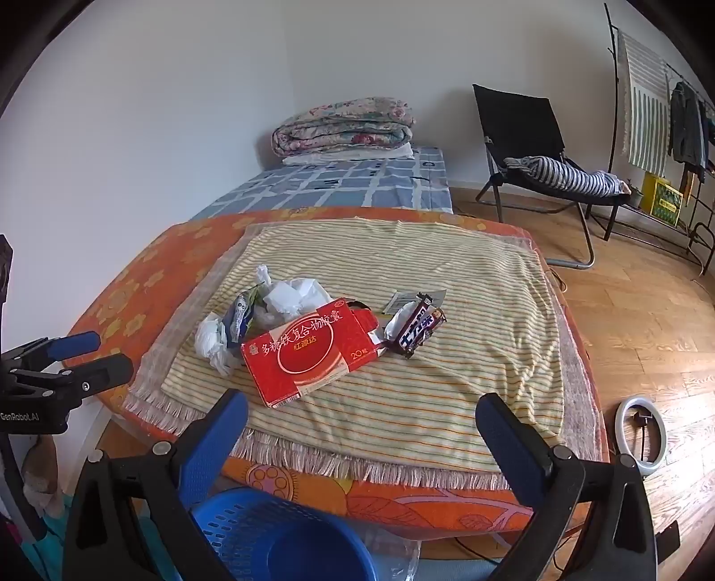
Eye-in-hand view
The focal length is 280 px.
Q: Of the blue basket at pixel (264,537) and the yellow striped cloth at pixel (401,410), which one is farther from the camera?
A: the blue basket
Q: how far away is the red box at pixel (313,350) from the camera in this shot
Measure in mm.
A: 299 millimeters
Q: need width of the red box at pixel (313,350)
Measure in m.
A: 0.080 meters
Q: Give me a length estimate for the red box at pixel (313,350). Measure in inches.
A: 6.2 inches
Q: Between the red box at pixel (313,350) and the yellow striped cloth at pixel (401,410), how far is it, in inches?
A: 4.5 inches
